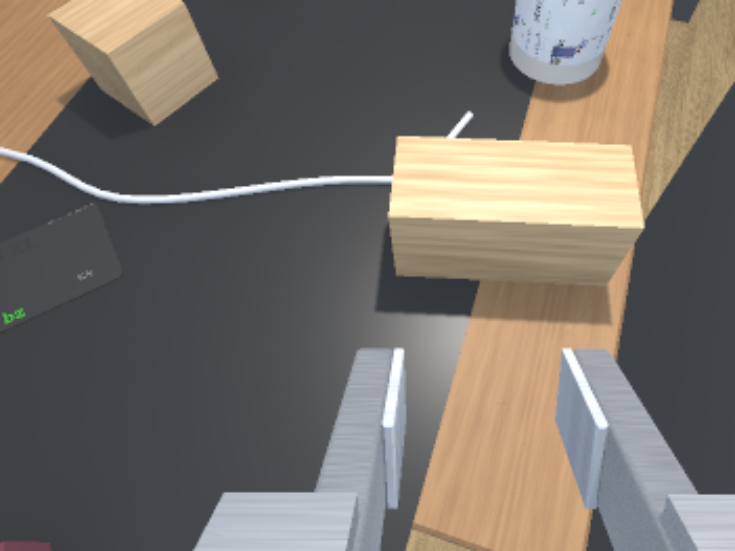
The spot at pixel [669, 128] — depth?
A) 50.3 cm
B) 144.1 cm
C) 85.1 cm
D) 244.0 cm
B) 144.1 cm

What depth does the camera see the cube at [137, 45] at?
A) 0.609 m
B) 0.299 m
B) 0.299 m

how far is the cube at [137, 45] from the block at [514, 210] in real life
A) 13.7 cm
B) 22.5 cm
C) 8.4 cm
B) 22.5 cm

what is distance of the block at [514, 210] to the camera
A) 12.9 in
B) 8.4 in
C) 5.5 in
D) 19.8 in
B) 8.4 in

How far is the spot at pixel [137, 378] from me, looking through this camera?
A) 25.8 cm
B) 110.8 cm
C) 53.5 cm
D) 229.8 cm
A) 25.8 cm

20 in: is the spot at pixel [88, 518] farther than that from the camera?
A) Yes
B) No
B) No

